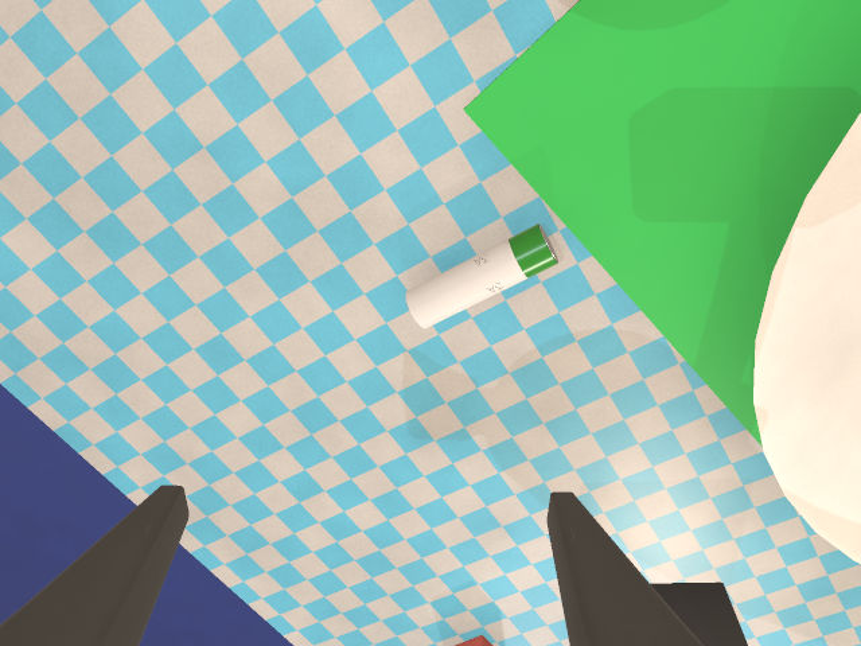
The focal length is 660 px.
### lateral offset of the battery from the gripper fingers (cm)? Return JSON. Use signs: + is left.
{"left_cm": -2.9}

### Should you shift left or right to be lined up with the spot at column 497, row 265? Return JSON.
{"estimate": "right"}

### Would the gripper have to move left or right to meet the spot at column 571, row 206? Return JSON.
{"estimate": "right"}

